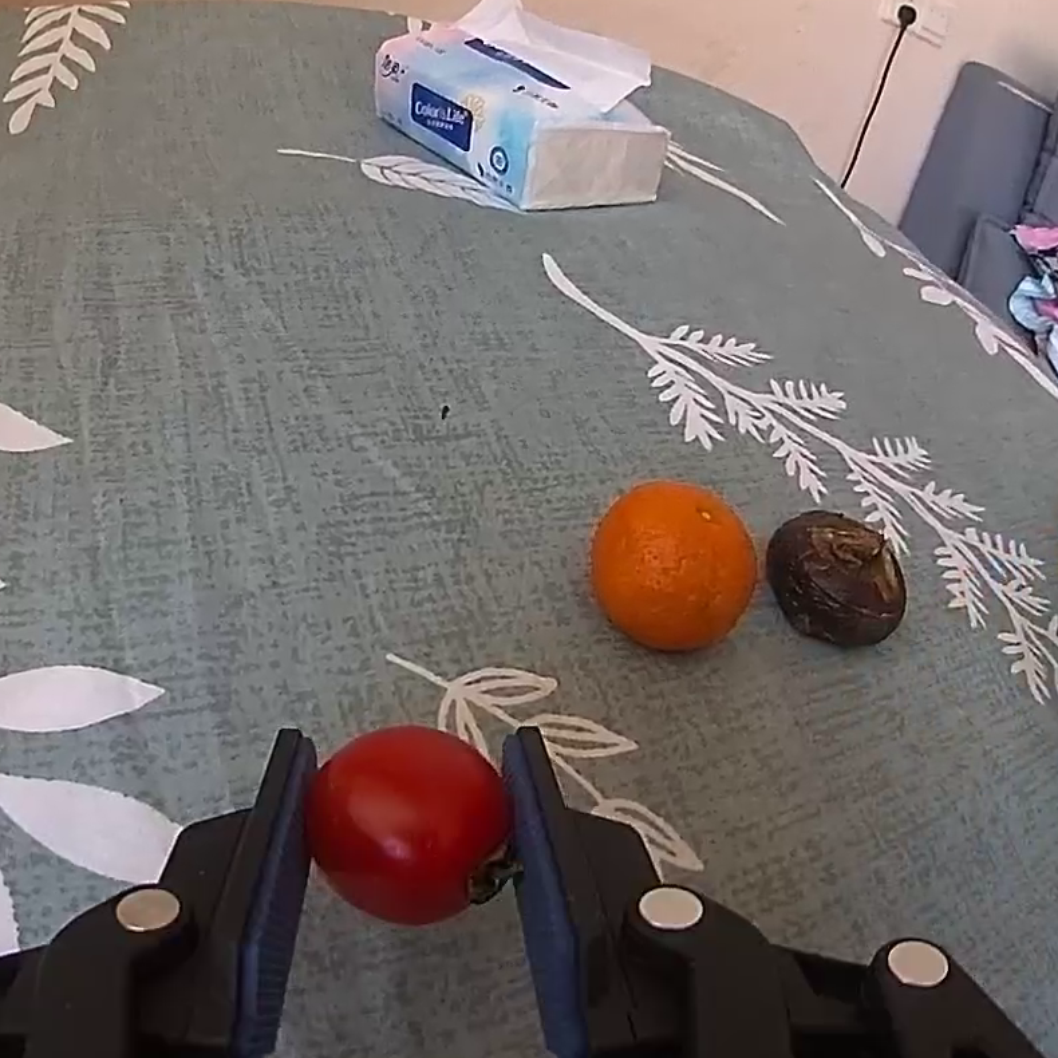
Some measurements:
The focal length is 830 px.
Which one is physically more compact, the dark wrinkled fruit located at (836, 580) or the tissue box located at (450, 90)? The dark wrinkled fruit.
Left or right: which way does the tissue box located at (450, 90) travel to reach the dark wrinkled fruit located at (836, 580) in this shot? Right.
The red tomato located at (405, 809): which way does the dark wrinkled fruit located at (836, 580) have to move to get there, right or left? Left.
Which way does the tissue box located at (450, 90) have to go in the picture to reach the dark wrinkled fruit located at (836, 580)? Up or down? Down.
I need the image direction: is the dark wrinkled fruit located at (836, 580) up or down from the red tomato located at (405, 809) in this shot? Up.
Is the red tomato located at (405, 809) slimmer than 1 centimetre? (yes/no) No.
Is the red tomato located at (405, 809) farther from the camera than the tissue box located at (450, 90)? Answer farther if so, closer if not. Closer.
